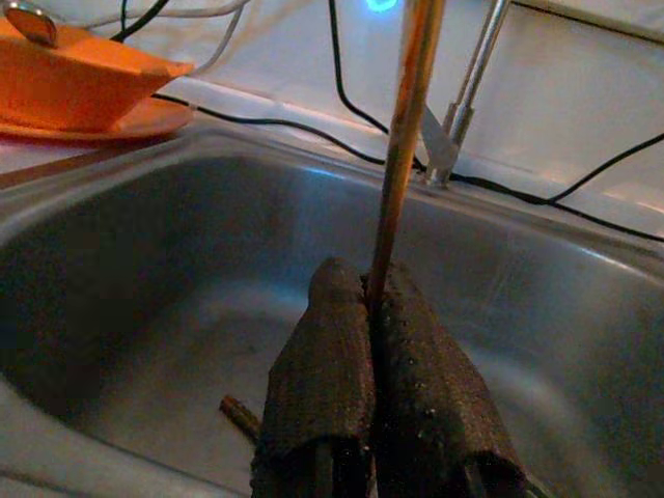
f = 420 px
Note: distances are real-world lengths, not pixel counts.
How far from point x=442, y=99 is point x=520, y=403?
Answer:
33.6 cm
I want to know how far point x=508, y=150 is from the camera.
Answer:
48.9 cm
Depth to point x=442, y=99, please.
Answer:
46.0 cm
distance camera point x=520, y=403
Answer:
43.0 cm
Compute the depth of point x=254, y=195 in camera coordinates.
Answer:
40.5 cm
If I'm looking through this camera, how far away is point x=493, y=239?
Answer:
42.1 cm
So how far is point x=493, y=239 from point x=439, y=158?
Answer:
9.9 cm
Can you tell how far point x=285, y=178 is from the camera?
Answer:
41.3 cm
